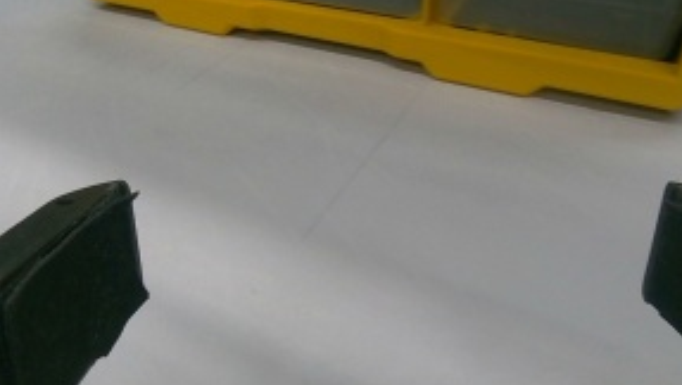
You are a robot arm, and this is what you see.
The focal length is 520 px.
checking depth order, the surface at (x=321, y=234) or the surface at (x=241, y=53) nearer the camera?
Between the surface at (x=321, y=234) and the surface at (x=241, y=53), the one closer to the camera is the surface at (x=321, y=234).
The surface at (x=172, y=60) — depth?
The range from the camera to the surface at (x=172, y=60) is 0.31 m.
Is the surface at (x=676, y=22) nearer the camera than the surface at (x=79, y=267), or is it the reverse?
Comparing how far the surface at (x=676, y=22) and the surface at (x=79, y=267) are from the camera, the nearer is the surface at (x=79, y=267).
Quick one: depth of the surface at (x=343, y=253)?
The camera's distance to the surface at (x=343, y=253) comes out to 0.19 m.
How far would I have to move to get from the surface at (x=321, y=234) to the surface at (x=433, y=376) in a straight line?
A straight line from the surface at (x=321, y=234) to the surface at (x=433, y=376) would be 0.07 m long.
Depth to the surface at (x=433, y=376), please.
Seen from the camera, the surface at (x=433, y=376) lies at a depth of 0.15 m.
